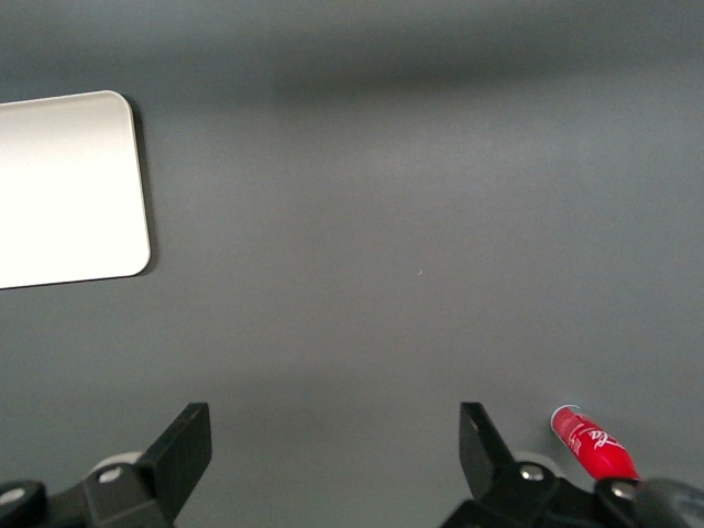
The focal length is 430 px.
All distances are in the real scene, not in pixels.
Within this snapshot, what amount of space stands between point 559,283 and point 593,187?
0.463ft

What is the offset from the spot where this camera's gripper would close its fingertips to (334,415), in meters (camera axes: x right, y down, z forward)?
(-0.023, 0.169, 0.469)

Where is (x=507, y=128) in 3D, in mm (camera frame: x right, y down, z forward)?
(209, -190, 586)

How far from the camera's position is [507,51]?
1.898ft

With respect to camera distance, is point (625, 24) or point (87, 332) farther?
point (87, 332)

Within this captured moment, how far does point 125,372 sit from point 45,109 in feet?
1.318

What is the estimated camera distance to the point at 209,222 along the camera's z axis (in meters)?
0.611

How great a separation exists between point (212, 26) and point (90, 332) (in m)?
0.481

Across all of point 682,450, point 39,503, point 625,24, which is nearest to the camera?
point 39,503

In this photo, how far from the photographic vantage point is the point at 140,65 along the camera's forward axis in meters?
0.600

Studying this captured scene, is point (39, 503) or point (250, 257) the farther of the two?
point (250, 257)

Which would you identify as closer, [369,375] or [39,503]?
[39,503]

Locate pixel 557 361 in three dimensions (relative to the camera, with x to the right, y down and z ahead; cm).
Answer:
(28.8, 13.9, 60.7)

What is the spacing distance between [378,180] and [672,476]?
0.606 m

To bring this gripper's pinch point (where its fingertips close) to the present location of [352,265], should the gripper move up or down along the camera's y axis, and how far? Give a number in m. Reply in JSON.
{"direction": "up", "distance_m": 0.052}

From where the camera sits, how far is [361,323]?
2.011 feet

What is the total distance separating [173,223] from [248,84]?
227 millimetres

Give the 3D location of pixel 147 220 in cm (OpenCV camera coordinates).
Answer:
(-30.4, -6.4, 61.4)

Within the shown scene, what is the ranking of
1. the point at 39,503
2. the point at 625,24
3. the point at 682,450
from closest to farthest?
the point at 39,503
the point at 625,24
the point at 682,450

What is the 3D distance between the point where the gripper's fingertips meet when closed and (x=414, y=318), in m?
0.464

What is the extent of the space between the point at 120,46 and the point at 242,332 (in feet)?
1.463

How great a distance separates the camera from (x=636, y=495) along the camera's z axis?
0.083m

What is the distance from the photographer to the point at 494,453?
105 mm

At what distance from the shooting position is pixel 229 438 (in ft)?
2.073

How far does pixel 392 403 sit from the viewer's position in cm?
62.0

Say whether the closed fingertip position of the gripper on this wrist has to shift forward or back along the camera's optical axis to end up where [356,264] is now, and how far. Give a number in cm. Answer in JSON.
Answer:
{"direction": "forward", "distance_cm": 45.2}

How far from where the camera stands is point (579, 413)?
0.611 metres
